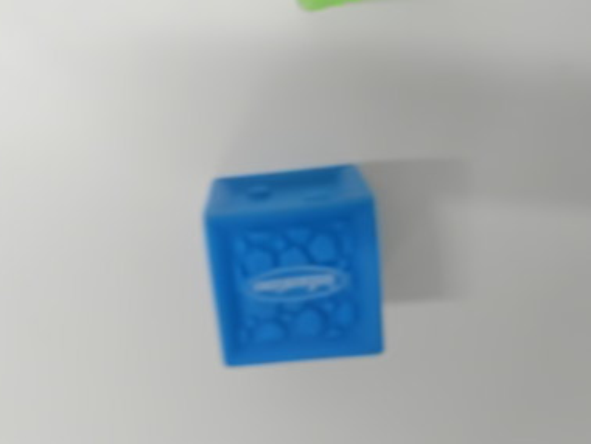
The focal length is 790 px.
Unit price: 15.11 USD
What distance separates the small blue moulded-plastic cube at (294, 267) from the camera? No need to be exact.

About 248 millimetres

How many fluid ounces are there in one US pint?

There are 16 US fluid ounces in one US pint.

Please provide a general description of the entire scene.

A blue cube with a raised, pebble-like pattern and a pale oval logo on one face rests on a plain, light-coloured surface. Part of a bright green object is visible at the top edge, and the image is somewhat blurred.

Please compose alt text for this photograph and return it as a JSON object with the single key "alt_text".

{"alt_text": "A blurred view of a blue textured cube with an oval logo on a pale surface."}

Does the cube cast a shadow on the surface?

Yes, it does.

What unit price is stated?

The stated unit price is 15.11 USD.

how far the spot at pixel (75, 250) from the small blue moulded-plastic cube at (294, 267)
No need to be exact.

About 96 millimetres

